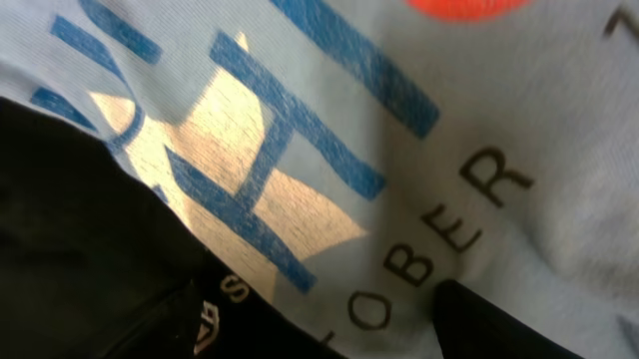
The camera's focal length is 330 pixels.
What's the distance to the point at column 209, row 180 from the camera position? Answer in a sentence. Along the camera's viewing axis, the point at column 209, row 180 is 92 millimeters out.
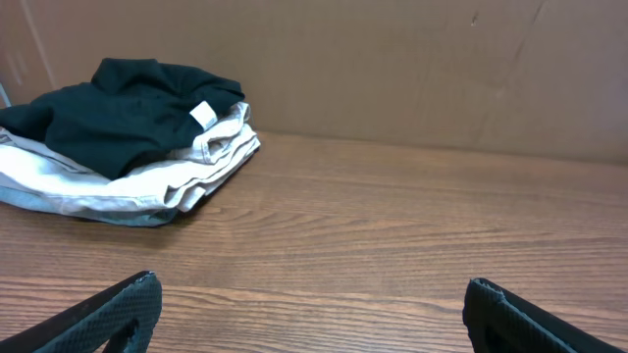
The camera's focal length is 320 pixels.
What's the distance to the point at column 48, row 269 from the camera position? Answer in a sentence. Along the camera's viewing axis, the point at column 48, row 269 is 290 millimeters out.
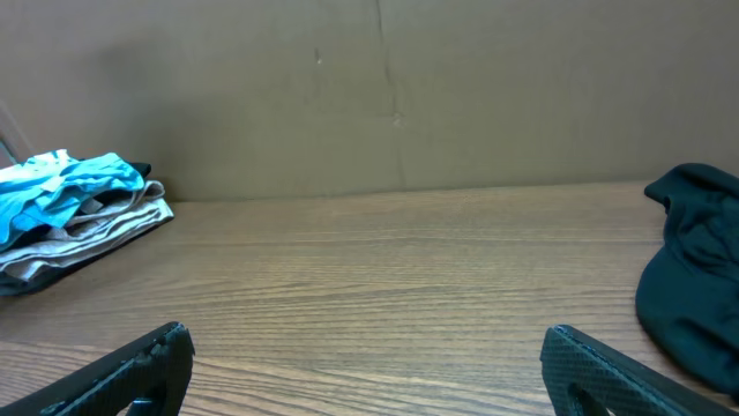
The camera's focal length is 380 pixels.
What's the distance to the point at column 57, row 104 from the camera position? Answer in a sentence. Along the camera's viewing axis, the point at column 57, row 104 is 716 millimeters out.
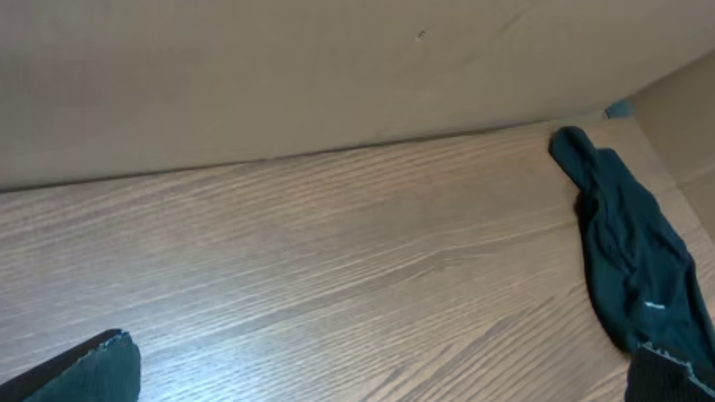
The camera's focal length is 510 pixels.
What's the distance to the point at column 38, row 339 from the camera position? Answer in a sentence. Along the camera's viewing axis, the point at column 38, row 339 is 408 millimeters out.
